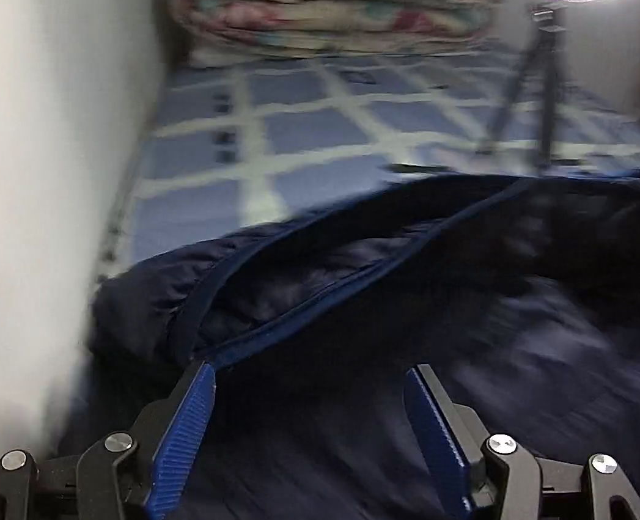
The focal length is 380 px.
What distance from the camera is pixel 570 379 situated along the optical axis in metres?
0.18

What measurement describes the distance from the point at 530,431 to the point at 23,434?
29.7cm

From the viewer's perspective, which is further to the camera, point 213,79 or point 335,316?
point 213,79

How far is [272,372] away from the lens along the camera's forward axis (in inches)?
7.33

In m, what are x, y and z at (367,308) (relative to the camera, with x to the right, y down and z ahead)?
(0.027, 0.027, 0.209)

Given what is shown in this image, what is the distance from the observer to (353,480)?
14.6cm

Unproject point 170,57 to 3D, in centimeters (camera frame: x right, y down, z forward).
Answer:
(-32.0, -44.5, 69.2)

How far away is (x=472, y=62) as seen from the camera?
760 millimetres

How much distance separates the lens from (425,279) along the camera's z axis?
0.726 feet

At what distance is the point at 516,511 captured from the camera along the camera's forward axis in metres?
0.05

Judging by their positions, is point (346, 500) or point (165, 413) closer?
point (165, 413)

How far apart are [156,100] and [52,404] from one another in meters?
0.55

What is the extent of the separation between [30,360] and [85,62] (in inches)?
12.50

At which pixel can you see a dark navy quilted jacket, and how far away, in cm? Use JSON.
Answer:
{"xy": [517, 327], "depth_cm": 20.6}

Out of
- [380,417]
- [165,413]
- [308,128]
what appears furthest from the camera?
[308,128]

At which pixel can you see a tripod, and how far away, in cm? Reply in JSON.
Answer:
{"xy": [548, 99], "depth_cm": 32.2}

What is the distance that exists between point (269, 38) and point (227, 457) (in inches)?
29.10

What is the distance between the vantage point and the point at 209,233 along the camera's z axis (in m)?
0.33

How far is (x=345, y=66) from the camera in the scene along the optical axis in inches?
25.97
